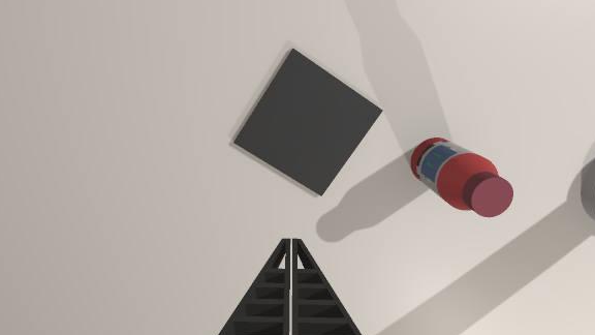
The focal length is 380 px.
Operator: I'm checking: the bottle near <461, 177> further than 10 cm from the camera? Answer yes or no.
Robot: yes
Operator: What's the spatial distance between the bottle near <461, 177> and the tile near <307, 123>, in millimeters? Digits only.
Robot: 131
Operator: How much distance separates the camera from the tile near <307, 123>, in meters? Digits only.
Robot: 0.338
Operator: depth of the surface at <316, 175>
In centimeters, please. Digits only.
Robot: 35.3
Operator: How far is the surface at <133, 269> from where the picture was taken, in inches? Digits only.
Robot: 14.5
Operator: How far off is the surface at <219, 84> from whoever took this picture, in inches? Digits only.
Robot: 12.9
